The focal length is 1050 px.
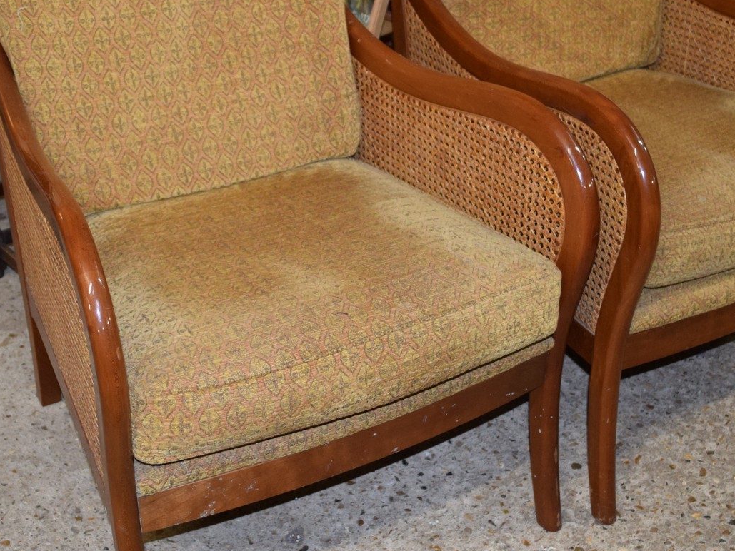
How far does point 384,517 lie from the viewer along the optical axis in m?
1.66

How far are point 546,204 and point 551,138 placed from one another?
91 mm

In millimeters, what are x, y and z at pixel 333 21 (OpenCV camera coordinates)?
(-52, -392, 1596)

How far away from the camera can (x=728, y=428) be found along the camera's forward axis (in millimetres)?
1834

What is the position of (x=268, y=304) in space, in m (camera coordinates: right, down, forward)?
(-0.12, 0.03, 1.27)

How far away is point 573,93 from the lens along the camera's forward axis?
146 centimetres

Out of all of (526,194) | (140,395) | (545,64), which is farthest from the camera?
(545,64)

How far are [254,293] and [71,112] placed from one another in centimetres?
39

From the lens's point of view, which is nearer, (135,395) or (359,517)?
(135,395)

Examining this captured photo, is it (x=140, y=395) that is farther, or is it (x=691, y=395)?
(x=691, y=395)

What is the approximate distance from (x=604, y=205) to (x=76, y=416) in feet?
2.54

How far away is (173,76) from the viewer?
150cm

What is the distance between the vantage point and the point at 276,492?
1328 mm

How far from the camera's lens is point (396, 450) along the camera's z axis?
1386 mm

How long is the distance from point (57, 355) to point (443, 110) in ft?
2.13

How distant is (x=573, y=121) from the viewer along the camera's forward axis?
1469 mm

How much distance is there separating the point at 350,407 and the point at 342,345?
0.08 m

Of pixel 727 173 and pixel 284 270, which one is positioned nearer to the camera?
pixel 284 270

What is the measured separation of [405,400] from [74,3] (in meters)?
0.70

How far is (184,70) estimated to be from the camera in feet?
4.94

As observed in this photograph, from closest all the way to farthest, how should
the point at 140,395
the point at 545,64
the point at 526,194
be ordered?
1. the point at 140,395
2. the point at 526,194
3. the point at 545,64

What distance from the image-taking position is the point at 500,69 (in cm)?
157

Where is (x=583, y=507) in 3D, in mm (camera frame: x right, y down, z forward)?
(340, 365, 1674)
